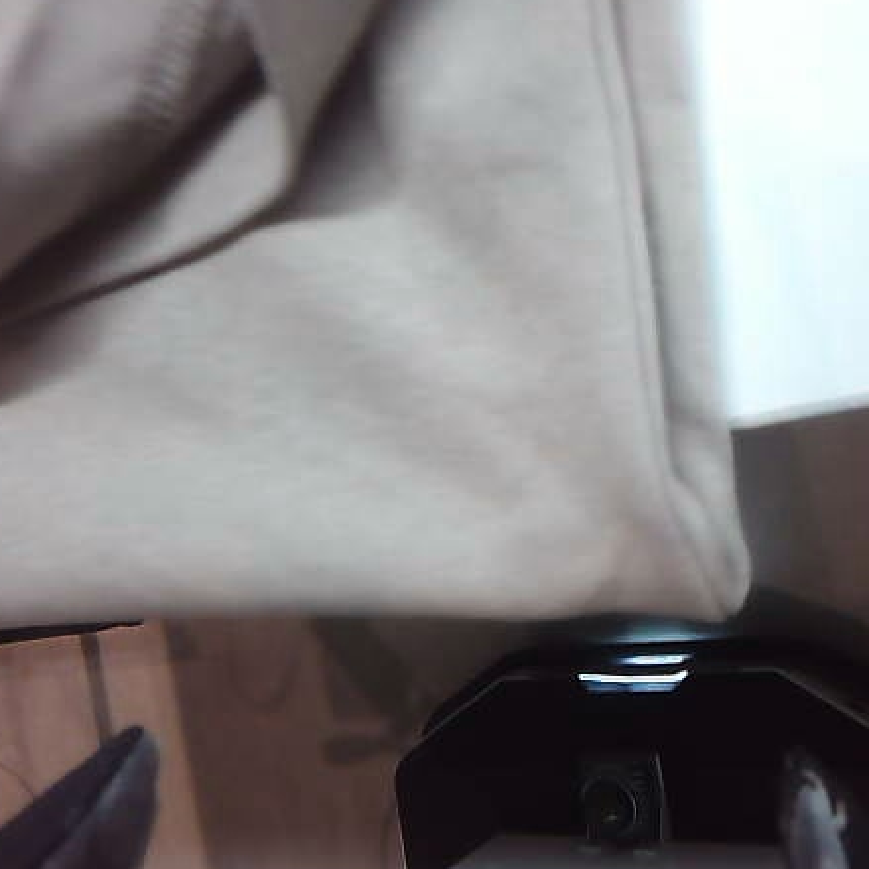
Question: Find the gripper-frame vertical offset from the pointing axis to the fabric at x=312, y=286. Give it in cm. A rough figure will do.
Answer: That's 2 cm up, gripper frame.

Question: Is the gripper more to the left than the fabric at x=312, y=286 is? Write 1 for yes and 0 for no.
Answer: 0

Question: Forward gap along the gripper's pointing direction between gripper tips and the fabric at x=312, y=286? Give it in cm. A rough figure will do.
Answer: 7 cm in the pointing direction.

